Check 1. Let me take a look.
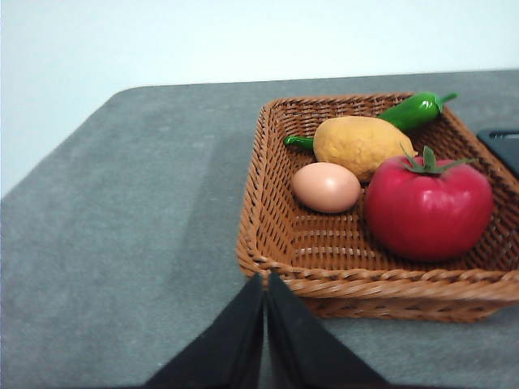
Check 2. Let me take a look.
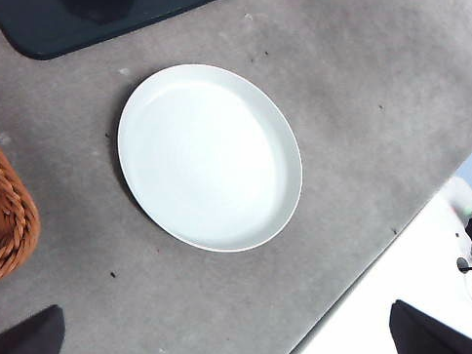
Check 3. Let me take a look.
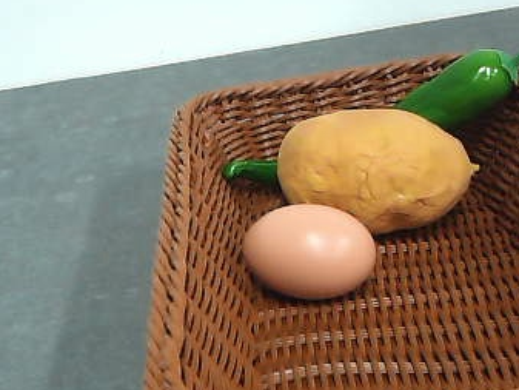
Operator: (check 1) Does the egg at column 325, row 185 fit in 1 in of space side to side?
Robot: No
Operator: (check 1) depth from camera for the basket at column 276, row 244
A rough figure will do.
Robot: It's about 11 in away.
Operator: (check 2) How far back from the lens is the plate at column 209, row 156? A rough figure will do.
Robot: Roughly 17 in from the viewpoint.
